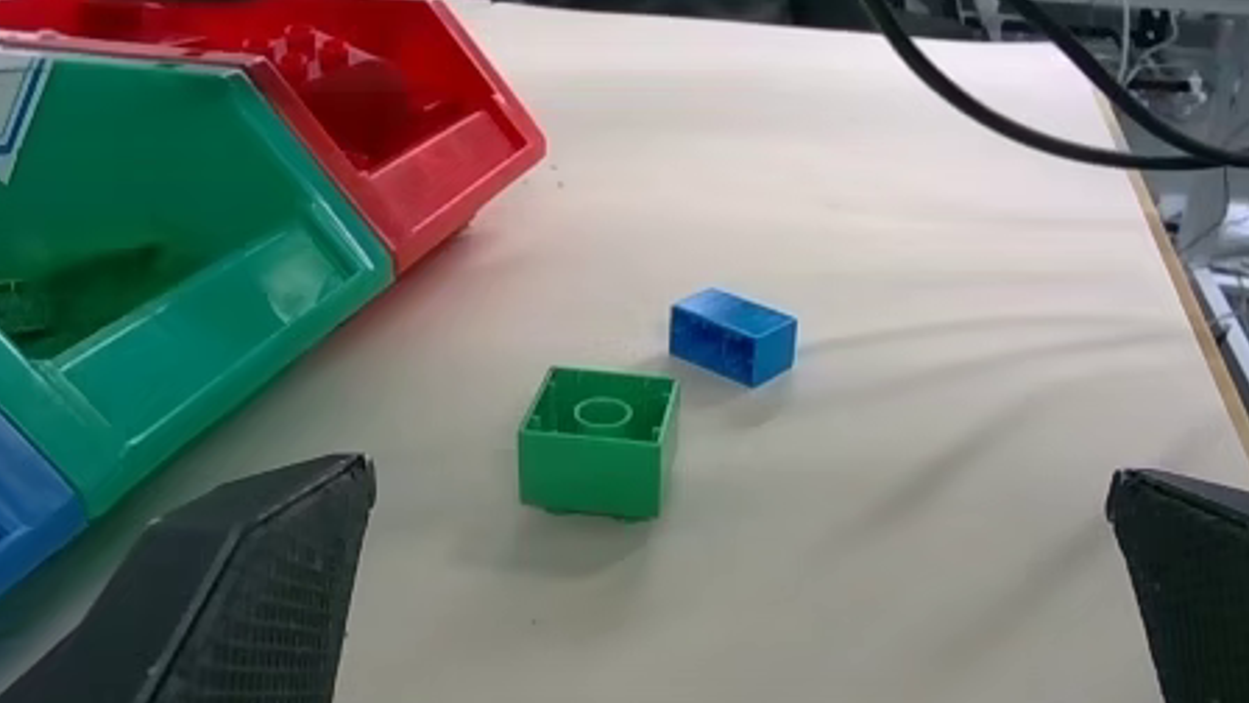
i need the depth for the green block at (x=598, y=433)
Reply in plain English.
The green block at (x=598, y=433) sits about 9.8 in away.
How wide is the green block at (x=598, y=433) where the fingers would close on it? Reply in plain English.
My estimate is 1.3 in.
